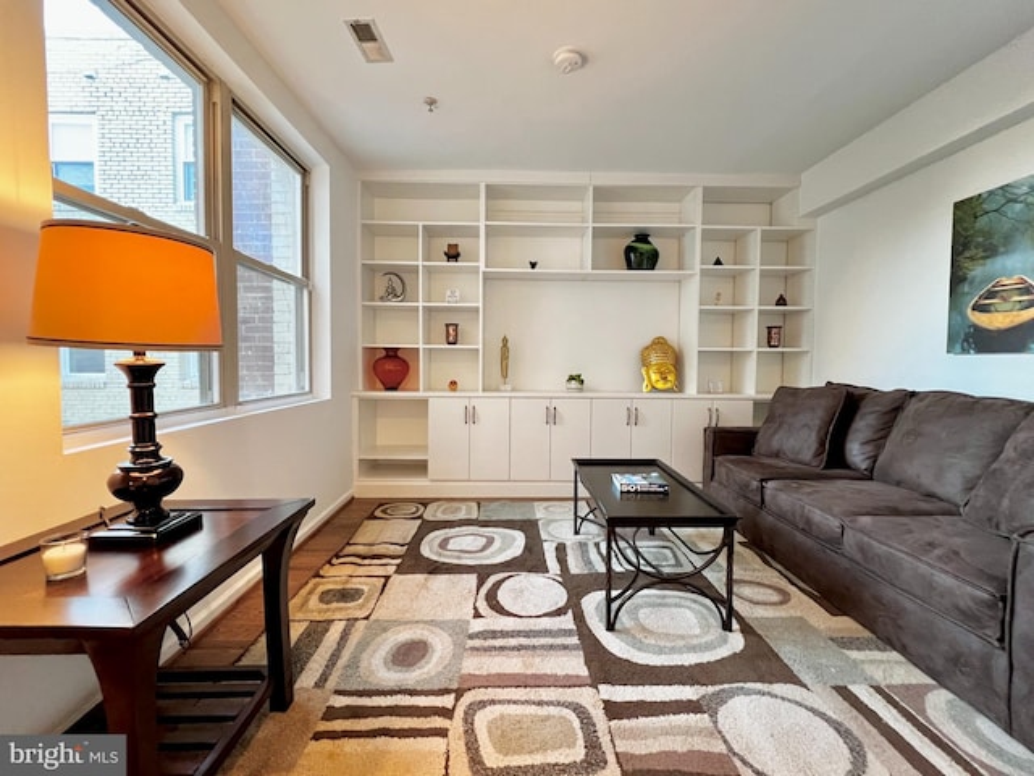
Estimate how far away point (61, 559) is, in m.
0.95
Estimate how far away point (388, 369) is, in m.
3.78
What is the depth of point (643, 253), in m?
3.79
